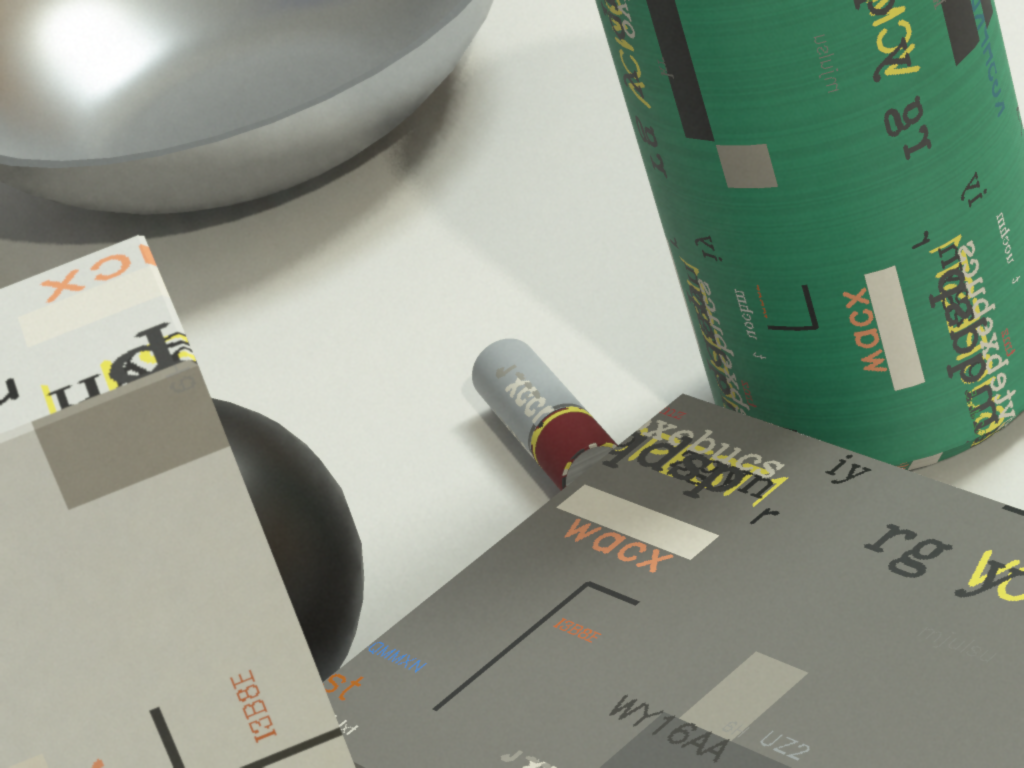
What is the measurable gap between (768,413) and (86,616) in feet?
0.786

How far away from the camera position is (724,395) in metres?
0.675

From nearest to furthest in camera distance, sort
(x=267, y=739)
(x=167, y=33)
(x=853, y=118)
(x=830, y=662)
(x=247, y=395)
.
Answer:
(x=267, y=739)
(x=830, y=662)
(x=853, y=118)
(x=247, y=395)
(x=167, y=33)

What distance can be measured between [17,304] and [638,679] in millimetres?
165

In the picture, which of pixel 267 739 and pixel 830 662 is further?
pixel 830 662

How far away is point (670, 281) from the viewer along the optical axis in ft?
2.456

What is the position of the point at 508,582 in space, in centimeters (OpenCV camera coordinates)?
(-0.1, 3.5, 62.2)

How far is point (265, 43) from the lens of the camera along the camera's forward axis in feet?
2.916

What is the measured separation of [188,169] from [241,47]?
0.112 meters

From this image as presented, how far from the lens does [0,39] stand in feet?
2.883

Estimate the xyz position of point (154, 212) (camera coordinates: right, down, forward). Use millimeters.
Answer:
(-83, -40, 814)

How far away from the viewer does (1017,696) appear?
0.558 m

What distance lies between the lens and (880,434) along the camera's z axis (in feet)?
2.156

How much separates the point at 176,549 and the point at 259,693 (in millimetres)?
26

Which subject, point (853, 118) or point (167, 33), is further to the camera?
point (167, 33)

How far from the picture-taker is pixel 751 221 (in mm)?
636

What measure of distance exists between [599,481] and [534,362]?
7.6 centimetres

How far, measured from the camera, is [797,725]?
567 mm

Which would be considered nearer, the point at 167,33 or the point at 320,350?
the point at 320,350

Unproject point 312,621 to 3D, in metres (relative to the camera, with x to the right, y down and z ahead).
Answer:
(-0.035, 0.042, 0.624)

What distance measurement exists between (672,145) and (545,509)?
7.0 centimetres

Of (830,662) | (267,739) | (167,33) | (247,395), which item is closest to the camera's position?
(267,739)

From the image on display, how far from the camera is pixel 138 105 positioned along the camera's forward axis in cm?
87.9
